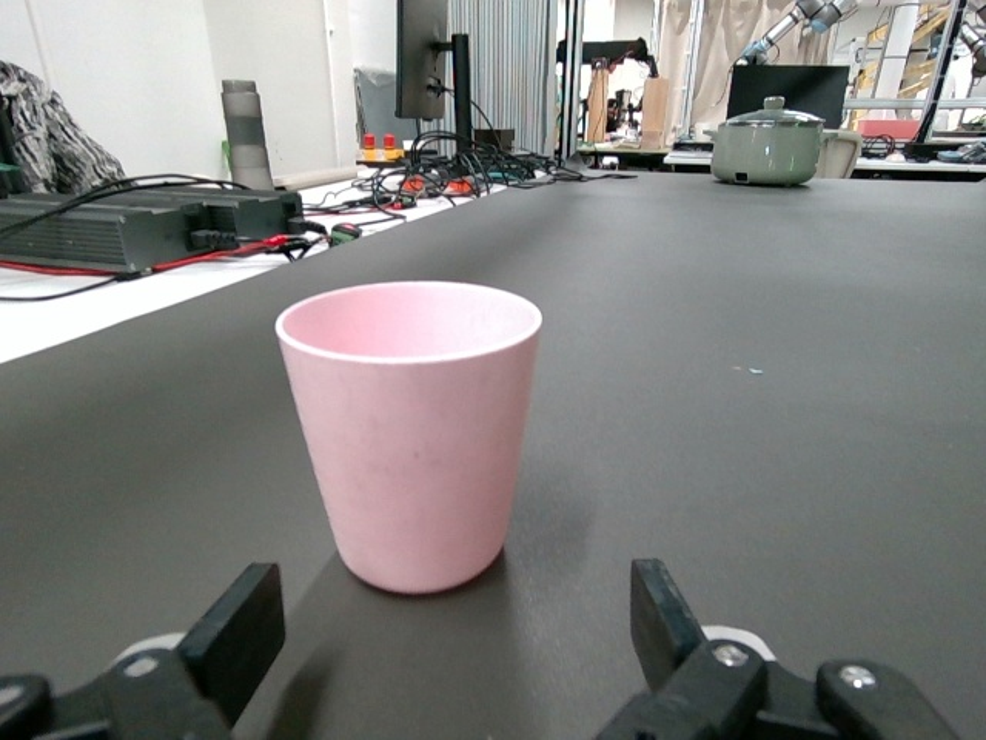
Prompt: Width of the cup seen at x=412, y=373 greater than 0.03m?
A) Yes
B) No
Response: A)

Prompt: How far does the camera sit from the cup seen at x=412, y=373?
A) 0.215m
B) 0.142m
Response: B)

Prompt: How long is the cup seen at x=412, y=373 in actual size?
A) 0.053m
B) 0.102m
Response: B)

